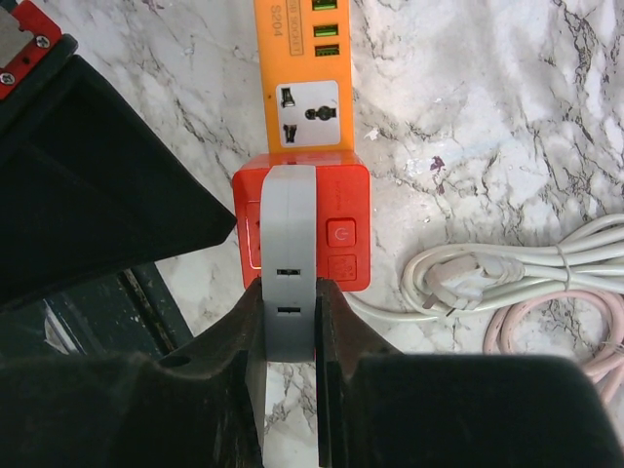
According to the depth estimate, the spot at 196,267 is 277 millimeters from the camera.
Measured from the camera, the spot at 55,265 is 108 millimeters away.
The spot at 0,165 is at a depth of 90 millimeters.
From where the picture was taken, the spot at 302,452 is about 329 millimeters away.
